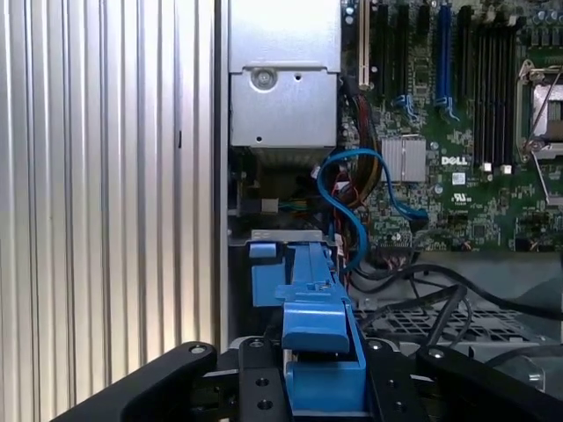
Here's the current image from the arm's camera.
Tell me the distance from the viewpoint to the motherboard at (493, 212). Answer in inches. Approximately 13.9 inches.
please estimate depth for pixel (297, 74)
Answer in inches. Approximately 8.0 inches.
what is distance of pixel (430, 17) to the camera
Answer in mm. Approximately 341 millimetres.
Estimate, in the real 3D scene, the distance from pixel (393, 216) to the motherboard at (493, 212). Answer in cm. Approximately 10.3 centimetres.
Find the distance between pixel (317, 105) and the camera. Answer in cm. Approximately 20.4 centimetres.
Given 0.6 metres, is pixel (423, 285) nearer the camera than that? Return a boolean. True
